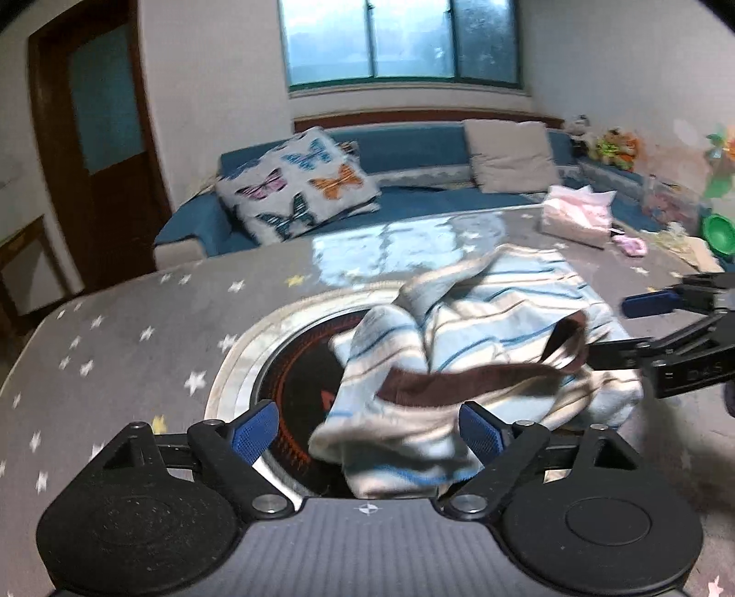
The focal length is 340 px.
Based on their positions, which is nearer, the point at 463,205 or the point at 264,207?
the point at 264,207

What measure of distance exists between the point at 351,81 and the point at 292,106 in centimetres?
53.1

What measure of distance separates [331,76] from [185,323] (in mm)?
2487

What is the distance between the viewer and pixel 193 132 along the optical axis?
1.498 meters

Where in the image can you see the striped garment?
[464, 363]

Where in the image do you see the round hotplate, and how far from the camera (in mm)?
[303,372], 308 mm

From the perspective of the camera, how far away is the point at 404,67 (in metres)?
2.122

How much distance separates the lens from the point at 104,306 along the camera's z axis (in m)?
0.442

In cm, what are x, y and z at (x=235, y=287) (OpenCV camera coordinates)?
(-18.2, -4.8, 43.7)

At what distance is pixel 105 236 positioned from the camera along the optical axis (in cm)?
174.9

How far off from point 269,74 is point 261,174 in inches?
27.70

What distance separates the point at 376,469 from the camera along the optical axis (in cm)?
16.4

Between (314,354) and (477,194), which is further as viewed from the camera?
(477,194)

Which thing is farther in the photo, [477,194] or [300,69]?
[300,69]

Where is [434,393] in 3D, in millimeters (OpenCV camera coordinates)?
(29, 31, 148)

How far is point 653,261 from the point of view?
426mm

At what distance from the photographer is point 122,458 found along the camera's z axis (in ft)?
0.238

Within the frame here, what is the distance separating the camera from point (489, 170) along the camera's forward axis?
1.734 meters

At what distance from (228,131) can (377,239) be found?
161.6cm
